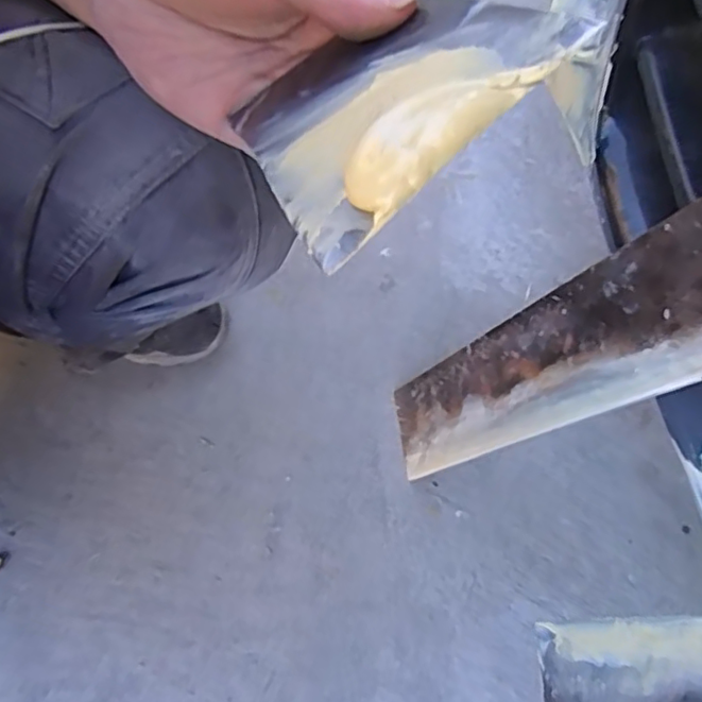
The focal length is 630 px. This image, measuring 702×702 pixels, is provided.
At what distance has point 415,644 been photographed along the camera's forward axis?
54.0cm

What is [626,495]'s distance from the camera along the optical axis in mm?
586

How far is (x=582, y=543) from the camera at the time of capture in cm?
57.0

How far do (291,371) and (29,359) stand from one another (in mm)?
271

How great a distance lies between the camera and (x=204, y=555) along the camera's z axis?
0.571 metres

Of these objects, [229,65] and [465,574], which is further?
[465,574]

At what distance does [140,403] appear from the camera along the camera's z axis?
2.037 feet

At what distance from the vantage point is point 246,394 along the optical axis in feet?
2.043

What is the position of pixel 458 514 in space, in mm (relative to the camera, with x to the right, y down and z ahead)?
(100, 153, 583)

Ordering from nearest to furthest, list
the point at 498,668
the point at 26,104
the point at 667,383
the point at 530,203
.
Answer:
the point at 26,104 < the point at 667,383 < the point at 498,668 < the point at 530,203

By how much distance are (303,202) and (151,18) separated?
121 mm

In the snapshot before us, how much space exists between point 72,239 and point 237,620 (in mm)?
398

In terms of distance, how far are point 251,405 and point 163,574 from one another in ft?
0.558

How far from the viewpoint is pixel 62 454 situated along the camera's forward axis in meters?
0.608

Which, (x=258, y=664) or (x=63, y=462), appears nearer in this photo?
(x=258, y=664)

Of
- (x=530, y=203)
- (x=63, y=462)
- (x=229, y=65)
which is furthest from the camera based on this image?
(x=530, y=203)

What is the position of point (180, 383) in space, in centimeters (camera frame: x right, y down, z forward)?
(-16.8, 3.3, 62.6)

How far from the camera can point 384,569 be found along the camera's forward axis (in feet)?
1.850

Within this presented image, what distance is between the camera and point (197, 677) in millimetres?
535

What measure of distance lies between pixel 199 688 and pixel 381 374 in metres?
0.322

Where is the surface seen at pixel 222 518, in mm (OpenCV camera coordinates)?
(-118, 155, 584)

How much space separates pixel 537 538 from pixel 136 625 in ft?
1.197

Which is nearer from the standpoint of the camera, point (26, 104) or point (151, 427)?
point (26, 104)
